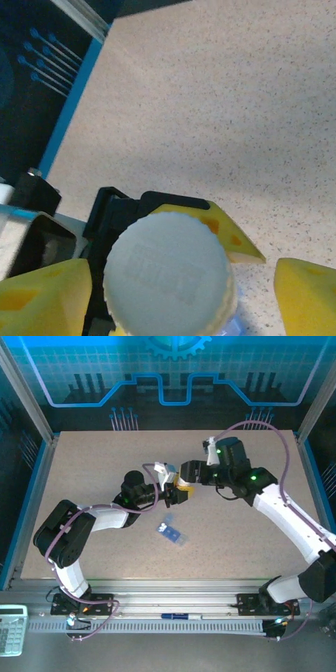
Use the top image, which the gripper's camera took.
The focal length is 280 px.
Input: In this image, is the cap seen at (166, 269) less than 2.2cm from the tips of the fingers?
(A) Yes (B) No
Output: A
